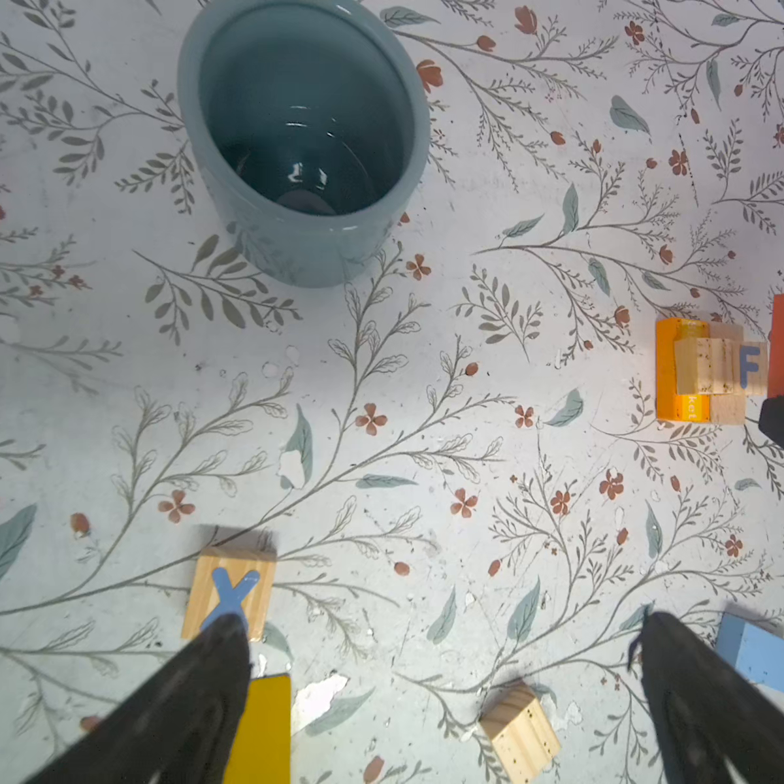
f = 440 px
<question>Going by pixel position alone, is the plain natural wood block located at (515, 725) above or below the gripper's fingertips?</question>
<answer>below</answer>
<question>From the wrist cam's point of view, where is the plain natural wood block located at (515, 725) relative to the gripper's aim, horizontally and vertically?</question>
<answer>0.033 m to the right, then 0.146 m down</answer>
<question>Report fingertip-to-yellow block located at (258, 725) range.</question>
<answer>0.139 m</answer>
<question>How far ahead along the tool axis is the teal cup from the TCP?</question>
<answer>0.162 m</answer>
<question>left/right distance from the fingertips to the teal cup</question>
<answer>0.060 m to the left</answer>
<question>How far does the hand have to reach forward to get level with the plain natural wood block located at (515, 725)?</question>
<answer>0.062 m</answer>
